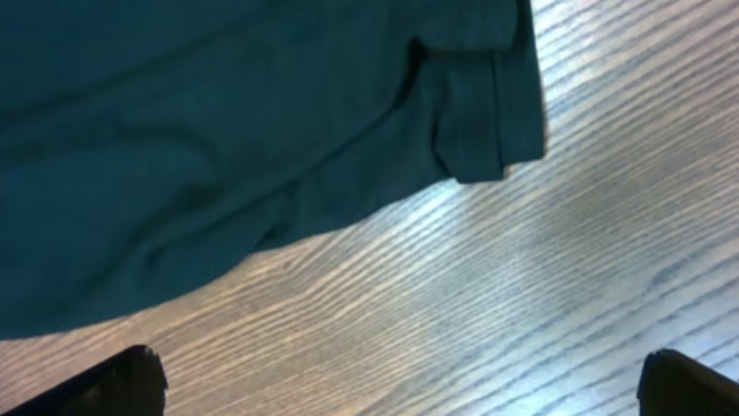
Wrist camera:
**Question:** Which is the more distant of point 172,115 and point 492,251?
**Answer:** point 172,115

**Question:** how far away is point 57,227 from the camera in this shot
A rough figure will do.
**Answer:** roughly 34 cm

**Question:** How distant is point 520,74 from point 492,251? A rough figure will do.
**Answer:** roughly 9 cm

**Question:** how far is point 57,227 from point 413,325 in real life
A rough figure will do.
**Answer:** roughly 24 cm

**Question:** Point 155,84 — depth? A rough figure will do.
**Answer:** roughly 30 cm

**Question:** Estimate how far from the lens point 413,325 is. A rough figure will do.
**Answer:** roughly 28 cm

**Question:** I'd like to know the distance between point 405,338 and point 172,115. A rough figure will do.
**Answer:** roughly 18 cm

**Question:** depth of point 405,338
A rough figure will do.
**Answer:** roughly 28 cm

